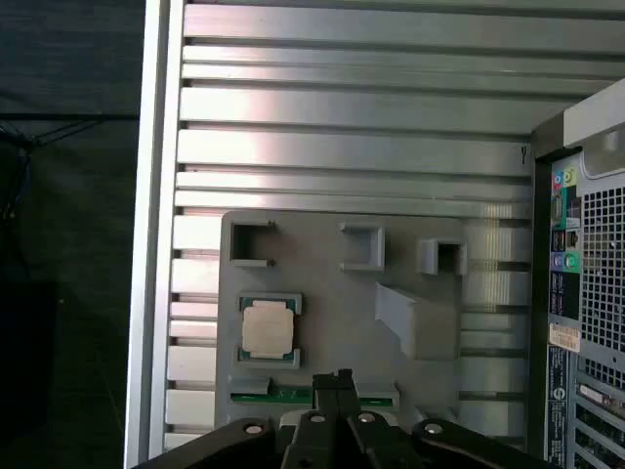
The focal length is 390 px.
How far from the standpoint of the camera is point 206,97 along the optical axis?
0.36 meters

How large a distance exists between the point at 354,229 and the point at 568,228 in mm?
174

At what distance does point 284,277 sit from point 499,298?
19.8cm

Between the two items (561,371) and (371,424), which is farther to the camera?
(561,371)

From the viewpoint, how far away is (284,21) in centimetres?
36.1

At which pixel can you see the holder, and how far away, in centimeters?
[283, 361], 33.5 centimeters

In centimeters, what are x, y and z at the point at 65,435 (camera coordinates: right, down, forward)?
(-75.8, 60.9, 118.6)

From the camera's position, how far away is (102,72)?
4.050ft

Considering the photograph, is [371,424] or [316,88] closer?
[371,424]

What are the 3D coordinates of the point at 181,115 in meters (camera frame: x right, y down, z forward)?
(-0.121, -0.114, 0.359)

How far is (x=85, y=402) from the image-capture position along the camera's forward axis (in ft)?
3.90

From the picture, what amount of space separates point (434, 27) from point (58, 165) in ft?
4.15

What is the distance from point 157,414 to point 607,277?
38.2cm

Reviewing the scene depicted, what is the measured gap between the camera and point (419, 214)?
0.35 metres

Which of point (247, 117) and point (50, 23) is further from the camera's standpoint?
point (50, 23)

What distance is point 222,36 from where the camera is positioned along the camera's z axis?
1.184 ft

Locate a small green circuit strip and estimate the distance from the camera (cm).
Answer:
(265, 397), 32.2 cm

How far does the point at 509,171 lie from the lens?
357 mm

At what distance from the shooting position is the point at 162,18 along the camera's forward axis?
0.36 meters
